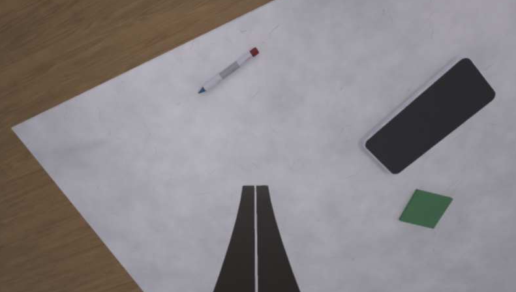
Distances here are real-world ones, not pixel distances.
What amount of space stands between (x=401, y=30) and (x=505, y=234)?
36.5 centimetres

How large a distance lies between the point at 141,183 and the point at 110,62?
2.909ft

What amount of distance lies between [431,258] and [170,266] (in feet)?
1.426

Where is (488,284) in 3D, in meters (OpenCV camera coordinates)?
(0.393, 0.237, 0.444)

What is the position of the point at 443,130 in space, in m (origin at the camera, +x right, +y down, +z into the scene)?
(0.237, -0.019, 0.334)

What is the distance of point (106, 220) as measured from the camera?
397 mm

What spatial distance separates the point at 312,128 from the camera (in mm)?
341

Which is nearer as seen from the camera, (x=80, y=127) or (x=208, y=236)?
(x=80, y=127)

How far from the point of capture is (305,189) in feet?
1.231

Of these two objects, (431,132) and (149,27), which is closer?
(431,132)

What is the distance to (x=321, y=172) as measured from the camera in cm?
36.5

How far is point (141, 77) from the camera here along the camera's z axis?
31.6 centimetres

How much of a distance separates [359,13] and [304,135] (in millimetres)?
153

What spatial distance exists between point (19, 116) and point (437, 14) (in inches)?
59.54

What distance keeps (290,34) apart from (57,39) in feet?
3.721

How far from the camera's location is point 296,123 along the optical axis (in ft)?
1.111

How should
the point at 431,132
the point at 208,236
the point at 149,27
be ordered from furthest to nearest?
the point at 149,27, the point at 208,236, the point at 431,132

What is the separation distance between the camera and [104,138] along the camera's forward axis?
34.6cm

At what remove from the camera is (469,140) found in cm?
34.8

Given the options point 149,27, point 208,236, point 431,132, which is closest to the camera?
point 431,132

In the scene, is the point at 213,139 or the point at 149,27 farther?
the point at 149,27

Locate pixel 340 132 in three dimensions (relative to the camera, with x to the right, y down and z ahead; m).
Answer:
(0.109, -0.018, 0.343)

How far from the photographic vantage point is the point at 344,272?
0.435 m
